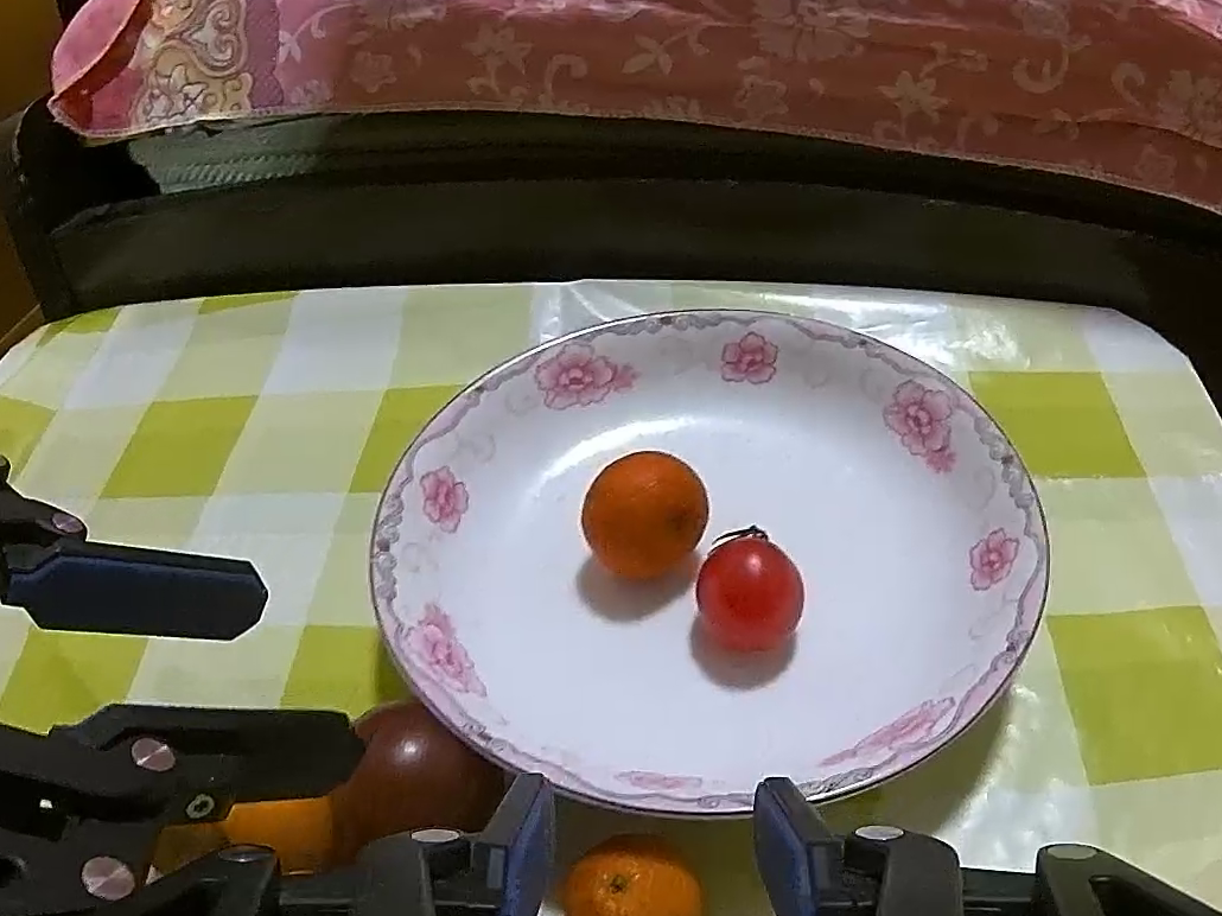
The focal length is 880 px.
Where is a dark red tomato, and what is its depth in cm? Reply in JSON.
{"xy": [750, 596], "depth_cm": 21.8}
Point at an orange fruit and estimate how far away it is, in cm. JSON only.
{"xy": [644, 510], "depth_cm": 23.2}
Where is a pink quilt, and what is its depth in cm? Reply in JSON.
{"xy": [829, 6], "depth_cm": 27.0}
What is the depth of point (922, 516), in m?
0.251
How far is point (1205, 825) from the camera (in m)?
0.191
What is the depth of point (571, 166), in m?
0.329
